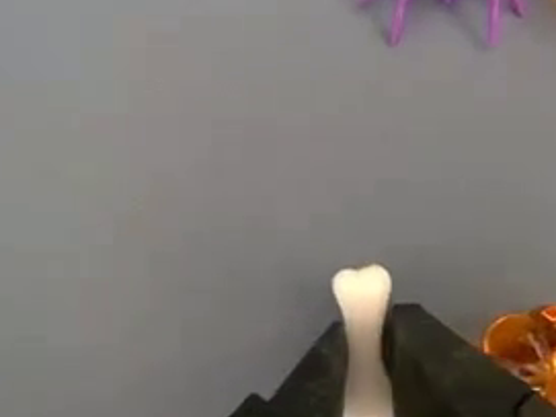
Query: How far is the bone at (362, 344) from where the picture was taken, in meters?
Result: ~0.097 meters
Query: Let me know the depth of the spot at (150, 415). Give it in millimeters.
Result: ~98 millimeters
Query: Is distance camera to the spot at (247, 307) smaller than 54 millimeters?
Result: no
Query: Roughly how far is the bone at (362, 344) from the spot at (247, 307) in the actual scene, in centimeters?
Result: ~1.8 centimeters
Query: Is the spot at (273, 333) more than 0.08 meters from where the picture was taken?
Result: yes
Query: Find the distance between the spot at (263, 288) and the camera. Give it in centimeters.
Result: ~10.0 centimeters
